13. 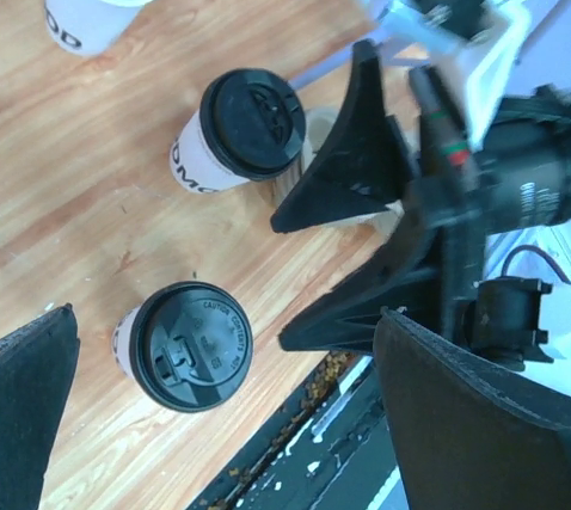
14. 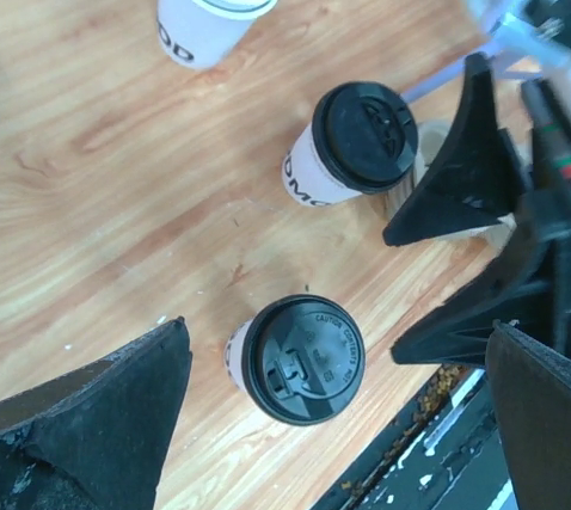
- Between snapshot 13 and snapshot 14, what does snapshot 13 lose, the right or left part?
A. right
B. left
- B. left
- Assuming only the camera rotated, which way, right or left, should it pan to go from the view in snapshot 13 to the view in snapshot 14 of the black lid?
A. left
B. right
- A. left
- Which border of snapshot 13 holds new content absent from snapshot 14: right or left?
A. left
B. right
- B. right
